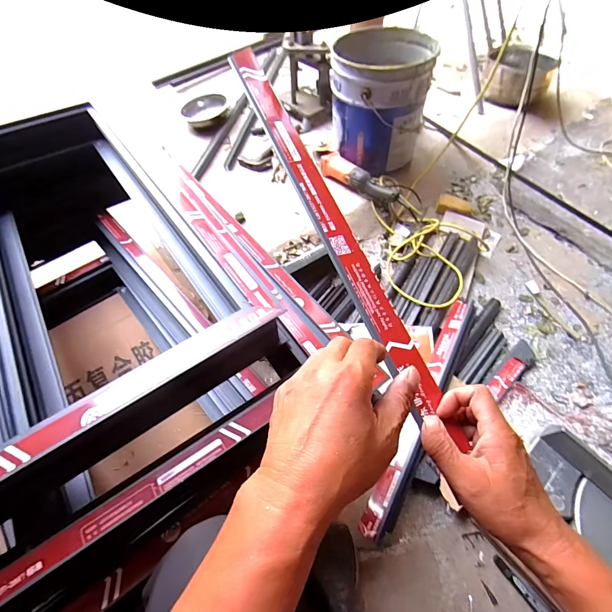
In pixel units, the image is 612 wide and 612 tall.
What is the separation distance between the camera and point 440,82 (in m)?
1.490

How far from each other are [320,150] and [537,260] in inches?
29.59

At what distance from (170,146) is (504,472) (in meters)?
1.341

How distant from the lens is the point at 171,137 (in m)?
1.247

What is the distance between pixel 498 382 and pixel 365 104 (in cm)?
78.4

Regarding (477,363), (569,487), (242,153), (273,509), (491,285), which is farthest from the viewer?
(242,153)

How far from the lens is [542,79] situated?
1274 millimetres

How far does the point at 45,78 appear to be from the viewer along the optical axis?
4.949ft

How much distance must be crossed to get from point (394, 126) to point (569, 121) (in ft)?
3.216

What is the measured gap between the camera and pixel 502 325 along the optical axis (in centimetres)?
91.2

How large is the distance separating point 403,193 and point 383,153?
13.3 cm

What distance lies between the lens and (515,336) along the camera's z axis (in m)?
0.895

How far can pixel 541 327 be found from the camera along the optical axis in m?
0.910

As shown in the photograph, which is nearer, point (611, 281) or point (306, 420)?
point (306, 420)

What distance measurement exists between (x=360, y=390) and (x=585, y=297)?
1.045 meters

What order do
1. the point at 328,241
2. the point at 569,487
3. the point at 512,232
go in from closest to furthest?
the point at 328,241, the point at 569,487, the point at 512,232

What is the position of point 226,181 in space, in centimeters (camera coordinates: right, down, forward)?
(-26.3, -41.1, 110.9)

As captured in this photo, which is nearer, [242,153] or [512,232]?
[512,232]

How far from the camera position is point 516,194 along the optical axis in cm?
114.0

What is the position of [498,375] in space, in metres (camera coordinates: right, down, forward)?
(0.466, 0.168, 0.816)

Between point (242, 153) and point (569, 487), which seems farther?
point (242, 153)

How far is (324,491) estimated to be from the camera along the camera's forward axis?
8.39 inches

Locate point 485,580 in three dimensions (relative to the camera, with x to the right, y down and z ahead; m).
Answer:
(0.332, 0.508, 0.623)
